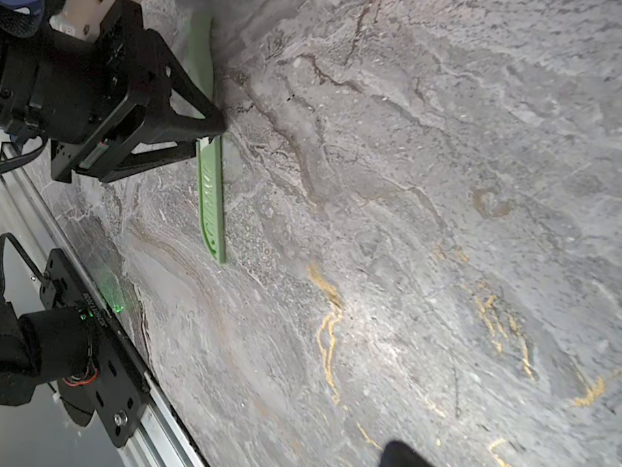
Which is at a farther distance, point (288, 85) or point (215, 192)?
point (215, 192)

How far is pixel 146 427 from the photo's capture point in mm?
377

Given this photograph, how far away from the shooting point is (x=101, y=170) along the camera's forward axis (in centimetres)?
27.1

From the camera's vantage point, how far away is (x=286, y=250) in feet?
0.962

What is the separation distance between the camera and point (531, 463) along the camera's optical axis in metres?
0.234

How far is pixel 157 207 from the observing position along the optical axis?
358 mm

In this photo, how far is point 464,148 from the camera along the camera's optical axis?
0.240 m

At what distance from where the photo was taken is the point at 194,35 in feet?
1.057

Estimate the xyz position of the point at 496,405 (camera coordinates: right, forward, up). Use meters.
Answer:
(0.074, 0.240, -0.069)

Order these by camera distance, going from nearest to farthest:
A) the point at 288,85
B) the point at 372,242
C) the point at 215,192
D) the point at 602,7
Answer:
1. the point at 602,7
2. the point at 372,242
3. the point at 288,85
4. the point at 215,192

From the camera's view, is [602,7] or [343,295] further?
[343,295]

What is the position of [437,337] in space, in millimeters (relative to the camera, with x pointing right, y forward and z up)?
(54, 251, -45)

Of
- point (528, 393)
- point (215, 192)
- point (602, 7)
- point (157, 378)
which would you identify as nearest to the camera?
point (602, 7)

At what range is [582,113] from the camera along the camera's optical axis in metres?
0.218

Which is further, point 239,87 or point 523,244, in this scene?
point 239,87

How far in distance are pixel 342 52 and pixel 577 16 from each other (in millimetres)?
97

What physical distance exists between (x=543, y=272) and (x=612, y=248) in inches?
0.88

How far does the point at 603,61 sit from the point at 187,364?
0.285 m

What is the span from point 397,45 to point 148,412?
31.6 centimetres

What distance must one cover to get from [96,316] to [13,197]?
0.251 meters

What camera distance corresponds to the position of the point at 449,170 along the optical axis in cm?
24.4

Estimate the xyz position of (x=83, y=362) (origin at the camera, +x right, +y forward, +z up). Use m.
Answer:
(-0.209, 0.392, -0.114)
